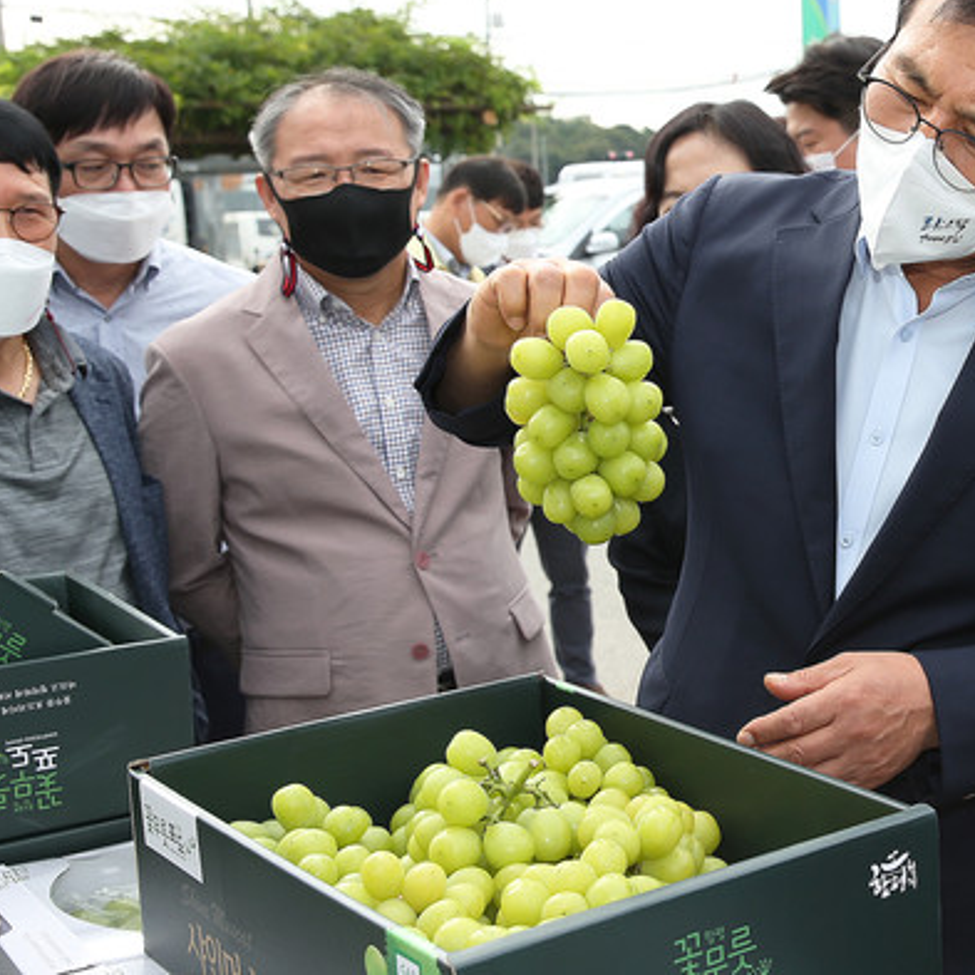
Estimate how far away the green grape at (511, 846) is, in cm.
127.9
